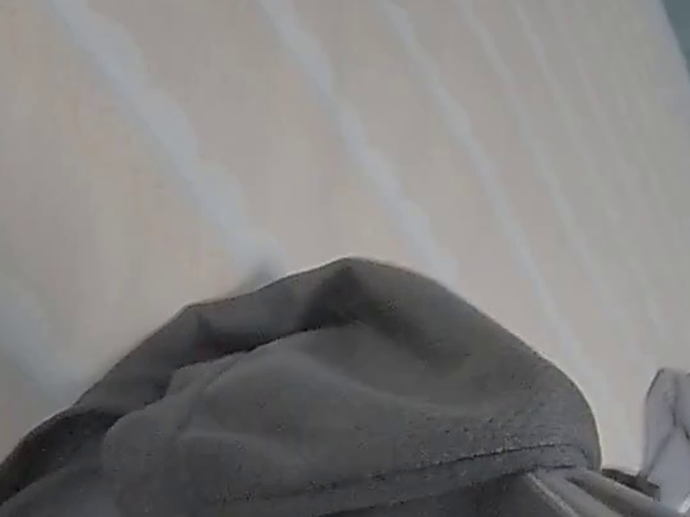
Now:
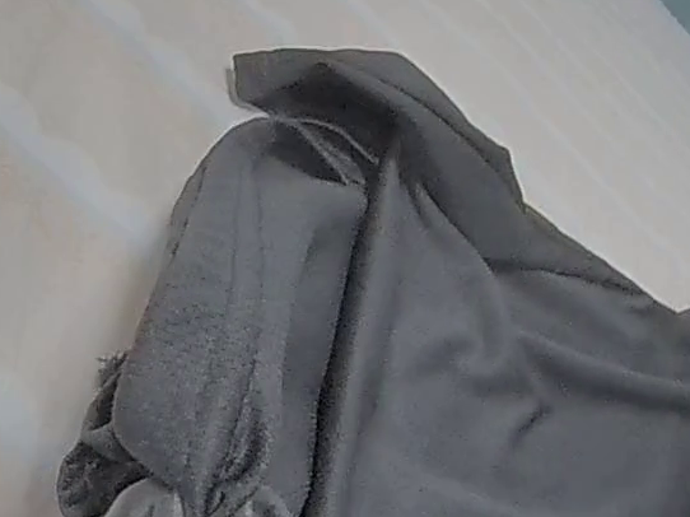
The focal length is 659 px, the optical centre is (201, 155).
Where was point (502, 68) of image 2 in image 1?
[485, 154]
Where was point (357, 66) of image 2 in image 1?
[242, 343]
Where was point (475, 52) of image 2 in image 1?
[458, 133]
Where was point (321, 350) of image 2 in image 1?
out of view
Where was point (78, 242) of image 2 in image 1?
out of view
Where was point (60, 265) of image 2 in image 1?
out of view
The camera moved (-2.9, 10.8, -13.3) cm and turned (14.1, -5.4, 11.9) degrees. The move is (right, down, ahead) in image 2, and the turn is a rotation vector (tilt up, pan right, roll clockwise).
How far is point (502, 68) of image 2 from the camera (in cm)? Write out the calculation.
Match in image 1: (485, 154)
Lens distortion: too large to triangulate
Estimated depth ≈ 44.8 cm
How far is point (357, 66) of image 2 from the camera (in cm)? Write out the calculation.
Match in image 1: (242, 343)
Lens distortion: small
With the camera's turn undone = (242, 343) rotated by (-14.1, 5.4, -11.9) degrees = (374, 517)
Disparity in y = 517 - 66 = 451 px
Pixels from centre = 517 - 155 = 362 px
Depth = (focal length * move down - pixels from centre * move ahead) / disparity = (659 * 10.8 - 362 * (-13.3)) / 451 = (7117.2 - (-4814.6)) / 451 = 11931.8 / 451 = 26.5 cm
